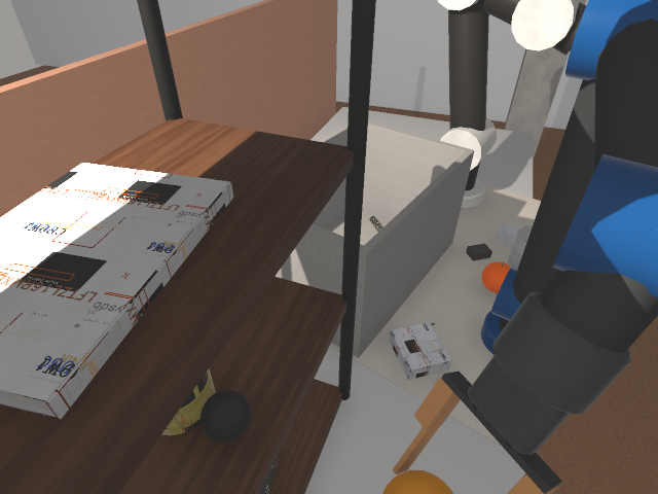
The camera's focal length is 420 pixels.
In this image, the depth of the block at column 478, row 251 is roughly 88.1 cm.
Between the block at column 478, row 251 and point column 94, row 266, the distance is 78.1 cm.
The estimated depth of the box at column 419, row 350 from the camera is 66.9 cm.
The range from the camera to the ball at column 225, row 416 is 34.6 cm.
The range from the camera to the book at column 89, row 272 is 23.4 cm.
